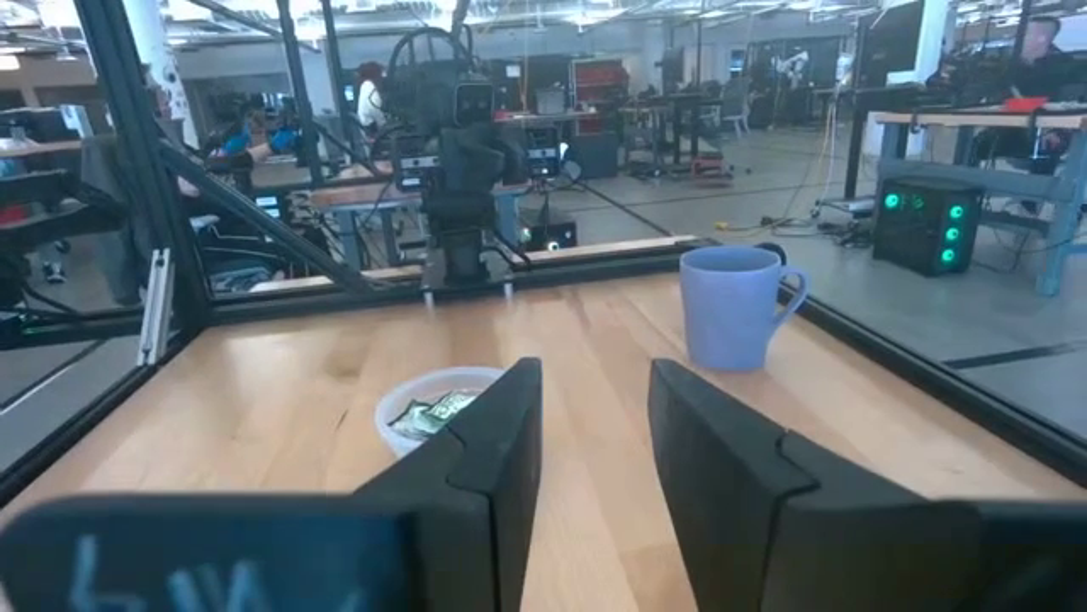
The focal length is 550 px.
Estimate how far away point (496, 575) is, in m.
0.065
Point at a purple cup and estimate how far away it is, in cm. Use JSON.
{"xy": [732, 306], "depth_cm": 48.1}
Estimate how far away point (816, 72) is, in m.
4.432
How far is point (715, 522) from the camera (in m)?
0.076
